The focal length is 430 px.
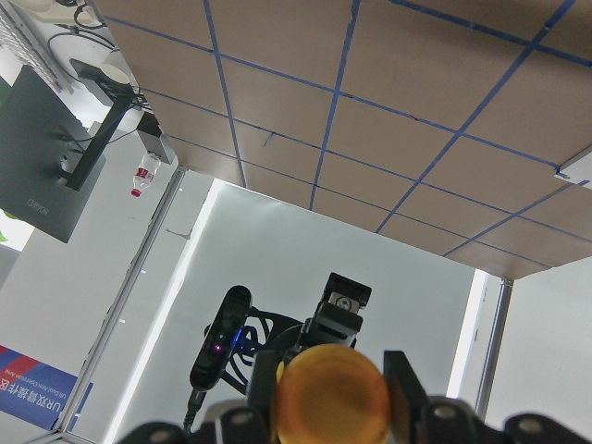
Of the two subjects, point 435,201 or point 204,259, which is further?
point 204,259

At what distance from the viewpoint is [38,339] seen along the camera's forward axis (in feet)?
7.535

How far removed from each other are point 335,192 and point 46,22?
0.835 meters

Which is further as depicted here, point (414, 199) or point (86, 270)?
point (86, 270)

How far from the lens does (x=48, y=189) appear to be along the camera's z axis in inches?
45.89

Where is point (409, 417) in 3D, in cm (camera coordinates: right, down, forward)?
(3.1, 5.4, 12.0)

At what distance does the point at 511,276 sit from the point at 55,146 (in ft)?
4.621

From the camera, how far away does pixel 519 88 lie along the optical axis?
0.637 metres

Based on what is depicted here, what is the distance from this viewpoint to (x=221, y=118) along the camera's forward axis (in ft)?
3.435

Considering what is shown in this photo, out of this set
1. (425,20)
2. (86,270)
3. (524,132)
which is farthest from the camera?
(86,270)

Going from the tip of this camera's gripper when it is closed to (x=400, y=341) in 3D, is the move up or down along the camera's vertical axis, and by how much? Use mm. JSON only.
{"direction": "down", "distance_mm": 556}

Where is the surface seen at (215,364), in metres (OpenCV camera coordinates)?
(-0.063, 0.109, 0.331)

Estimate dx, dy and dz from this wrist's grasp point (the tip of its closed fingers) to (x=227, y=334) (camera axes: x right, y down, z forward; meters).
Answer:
(-0.068, 0.031, 0.182)

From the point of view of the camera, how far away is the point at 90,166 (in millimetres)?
1185

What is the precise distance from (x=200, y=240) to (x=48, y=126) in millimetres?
1384

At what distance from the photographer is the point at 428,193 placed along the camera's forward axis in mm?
1051

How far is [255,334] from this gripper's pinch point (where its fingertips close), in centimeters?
20.2

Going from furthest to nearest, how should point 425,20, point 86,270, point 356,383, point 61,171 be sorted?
point 86,270 > point 61,171 > point 425,20 > point 356,383

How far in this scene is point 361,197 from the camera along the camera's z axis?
120.8 centimetres

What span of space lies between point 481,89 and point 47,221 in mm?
1142

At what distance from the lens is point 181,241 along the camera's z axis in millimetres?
2432

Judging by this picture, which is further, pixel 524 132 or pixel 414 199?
pixel 414 199

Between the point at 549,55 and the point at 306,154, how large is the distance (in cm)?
60.2

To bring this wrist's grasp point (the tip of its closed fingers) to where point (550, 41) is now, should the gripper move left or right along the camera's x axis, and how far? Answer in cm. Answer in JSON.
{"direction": "right", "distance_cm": 31.1}

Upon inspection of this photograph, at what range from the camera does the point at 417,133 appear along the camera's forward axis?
2.737 feet

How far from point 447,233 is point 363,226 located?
0.913ft

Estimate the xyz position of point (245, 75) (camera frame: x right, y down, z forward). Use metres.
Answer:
(-0.101, -0.291, 0.844)
